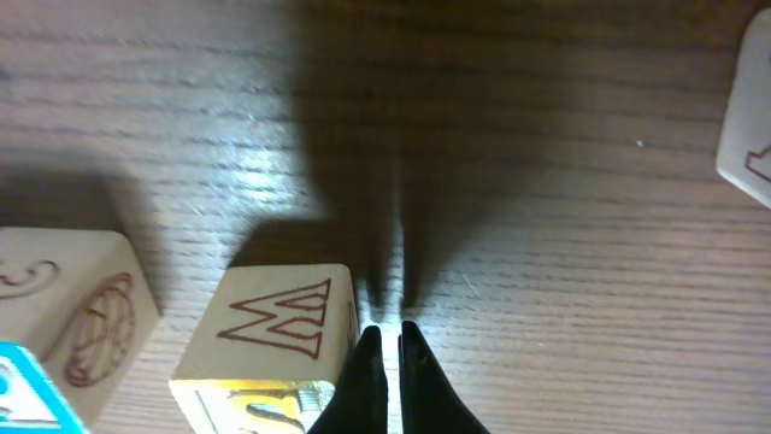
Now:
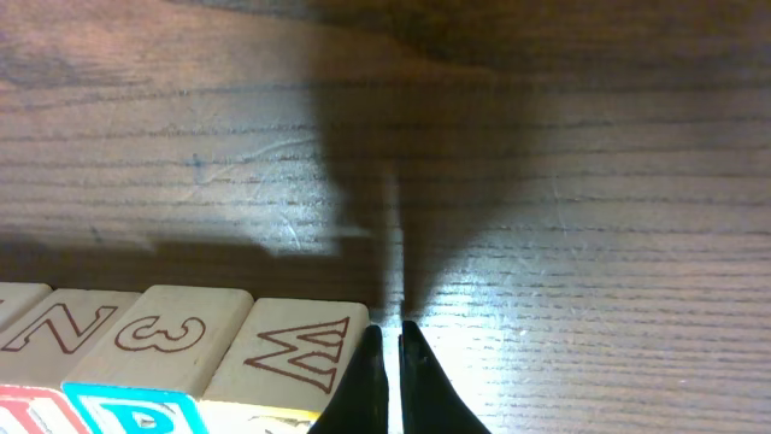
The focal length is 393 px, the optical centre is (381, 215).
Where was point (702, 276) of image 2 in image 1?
[558, 244]
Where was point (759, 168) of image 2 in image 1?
[608, 136]
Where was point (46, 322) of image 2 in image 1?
out of view
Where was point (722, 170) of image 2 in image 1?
[576, 136]
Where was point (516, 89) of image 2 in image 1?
[374, 24]
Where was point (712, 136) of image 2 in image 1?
[568, 99]
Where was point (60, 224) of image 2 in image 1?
out of view
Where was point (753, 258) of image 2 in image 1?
[602, 228]
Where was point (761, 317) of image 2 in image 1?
[607, 286]
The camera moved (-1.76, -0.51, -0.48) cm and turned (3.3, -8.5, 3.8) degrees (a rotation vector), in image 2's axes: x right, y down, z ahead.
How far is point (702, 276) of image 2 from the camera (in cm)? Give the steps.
Same point in image 1: (558, 244)
Lens distortion: small
Corrected for the turn = (558, 244) rotated by (-3.3, 8.5, -3.8) degrees = (637, 255)
Disparity in x = 637 − 702 = -65 px
Pixels from centre = 637 − 381 = 256 px
Depth = (focal length × move right − pixels from centre × move ahead) / disparity = (393 × (-1.76) − 256 × (-0.48)) / (-65) = (-691.68 − (-122.88)) / (-65) = -568.8 / (-65) = 8.8 cm
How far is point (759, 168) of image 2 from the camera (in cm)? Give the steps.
Same point in image 1: (608, 136)
Lens distortion: small
Corrected for the turn = (608, 136) rotated by (-3.3, 8.5, -3.8) degrees = (684, 134)
Disparity in x = 684 − 759 = -75 px
Pixels from centre = 684 − 381 = 303 px
Depth = (focal length × move right − pixels from centre × move ahead) / disparity = (393 × (-1.76) − 303 × (-0.48)) / (-75) = (-691.68 − (-145.44)) / (-75) = -546.24 / (-75) = 7.3 cm
